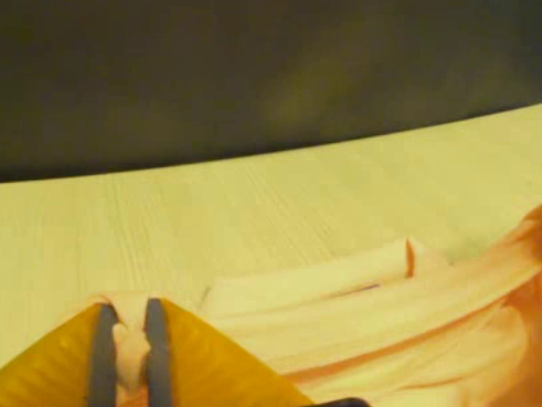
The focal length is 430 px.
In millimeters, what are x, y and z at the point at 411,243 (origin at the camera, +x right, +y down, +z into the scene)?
(102, 35, 292)

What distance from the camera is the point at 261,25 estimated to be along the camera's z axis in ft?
1.013

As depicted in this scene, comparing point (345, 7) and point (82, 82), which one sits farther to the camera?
point (345, 7)

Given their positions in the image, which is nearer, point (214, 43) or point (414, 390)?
point (414, 390)

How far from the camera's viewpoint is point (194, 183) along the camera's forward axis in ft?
1.108

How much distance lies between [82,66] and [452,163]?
36.7 centimetres

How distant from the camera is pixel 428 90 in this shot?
0.440 m

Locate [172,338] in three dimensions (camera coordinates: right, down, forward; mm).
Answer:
(-27, 48, 123)

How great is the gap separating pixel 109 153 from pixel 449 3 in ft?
1.257

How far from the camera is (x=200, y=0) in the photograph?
0.275m

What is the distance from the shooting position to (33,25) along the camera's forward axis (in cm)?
23.4

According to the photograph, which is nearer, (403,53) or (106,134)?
(106,134)

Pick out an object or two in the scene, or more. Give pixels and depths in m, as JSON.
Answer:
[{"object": "soft peach-orange cotton shirt", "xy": [407, 350], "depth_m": 0.213}]

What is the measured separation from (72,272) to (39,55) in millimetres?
177

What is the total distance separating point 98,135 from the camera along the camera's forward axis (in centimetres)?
31.2

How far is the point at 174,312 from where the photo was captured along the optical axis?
0.140 meters

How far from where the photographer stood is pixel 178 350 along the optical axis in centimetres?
11.7

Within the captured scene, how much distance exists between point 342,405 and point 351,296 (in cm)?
15.9
